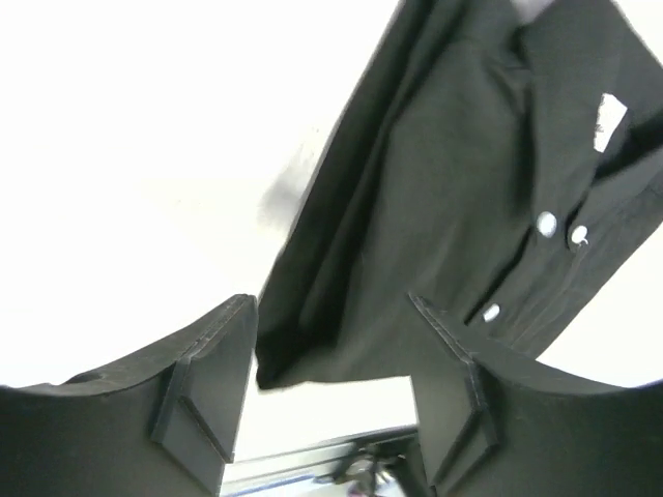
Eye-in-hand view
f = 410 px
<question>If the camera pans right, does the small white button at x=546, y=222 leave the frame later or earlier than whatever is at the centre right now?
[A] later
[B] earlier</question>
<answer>[A] later</answer>
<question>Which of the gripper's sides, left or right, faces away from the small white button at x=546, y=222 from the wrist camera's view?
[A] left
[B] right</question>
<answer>[A] left</answer>
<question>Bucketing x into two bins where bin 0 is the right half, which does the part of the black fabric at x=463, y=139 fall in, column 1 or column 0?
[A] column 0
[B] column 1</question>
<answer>[A] column 0</answer>
